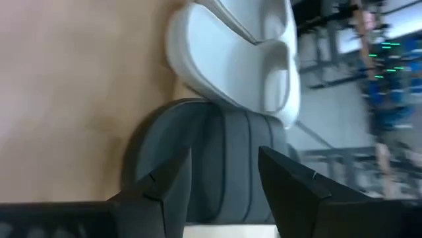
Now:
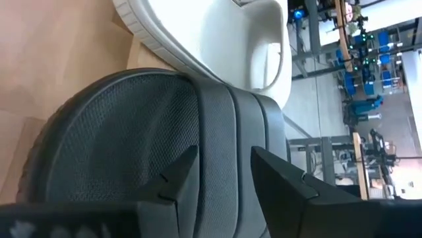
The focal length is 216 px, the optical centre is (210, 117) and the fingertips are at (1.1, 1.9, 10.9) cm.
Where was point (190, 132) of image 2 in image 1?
[216, 146]
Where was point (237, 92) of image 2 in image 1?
[250, 116]
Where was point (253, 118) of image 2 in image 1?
[262, 134]
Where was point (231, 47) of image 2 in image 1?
[248, 79]
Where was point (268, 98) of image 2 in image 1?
[275, 118]
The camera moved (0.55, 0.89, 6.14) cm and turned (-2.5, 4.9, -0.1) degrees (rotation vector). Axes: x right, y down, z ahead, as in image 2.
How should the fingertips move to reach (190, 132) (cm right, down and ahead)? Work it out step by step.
Same point in image 1: (216, 146)
Lens distortion: small, but there's too little parallax to triangulate reliably
Depth ≈ 11.1 cm
Right of the camera = (x - centre x) × depth / focal length = (190 - 210) × 11.1 / 216 = -1.0 cm
Down from the camera = (y - centre y) × depth / focal length = (132 - 117) × 11.1 / 216 = 0.8 cm
Offset = (right, down, depth) - fingertips = (-1.0, 0.8, 11.1) - (1.1, 1.9, 10.9) = (-2.1, -1.1, 0.2) cm
Would the fingertips close on that exact spot? maybe
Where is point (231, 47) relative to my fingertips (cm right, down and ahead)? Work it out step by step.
Same point in image 1: (248, 79)
Lens distortion: small
Without the rotation = (248, 79) rotated by (2.5, -4.9, 0.1) degrees = (230, 70)
Parallax in y = 70 - 47 = 23 px
Pixels from centre = 70 - 117 = -47 px
Depth = (focal length × move down - pixels from centre × move ahead) / parallax = (216 × 0.89 - (-47) × 6.14) / 23 = (192.24 - (-288.58)) / 23 = 480.82 / 23 = 20.9 cm
Right of the camera = (x - centre x) × depth / focal length = (231 - 210) × 20.9 / 216 = 2.0 cm
Down from the camera = (y - centre y) × depth / focal length = (47 - 117) × 20.9 / 216 = -6.8 cm
Offset = (right, down, depth) - fingertips = (2.0, -6.8, 20.9) - (1.1, 1.9, 10.9) = (0.9, -8.7, 10.0) cm
Would the fingertips close on that exact spot? no
